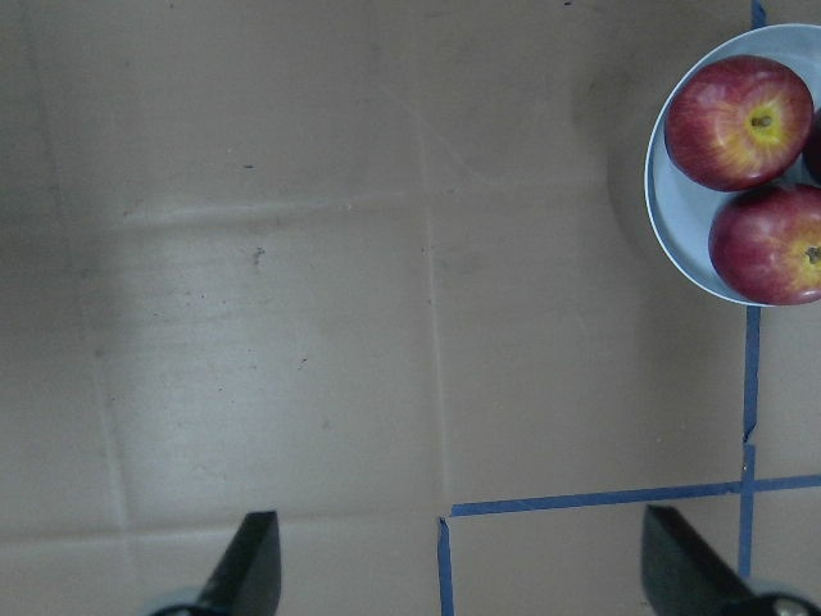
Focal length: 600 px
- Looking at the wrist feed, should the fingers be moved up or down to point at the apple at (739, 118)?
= up
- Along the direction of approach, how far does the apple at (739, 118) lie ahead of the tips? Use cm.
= 19.3
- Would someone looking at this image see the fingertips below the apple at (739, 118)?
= yes
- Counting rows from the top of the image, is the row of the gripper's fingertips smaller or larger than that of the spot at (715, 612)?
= smaller
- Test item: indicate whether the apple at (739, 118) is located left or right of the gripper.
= right
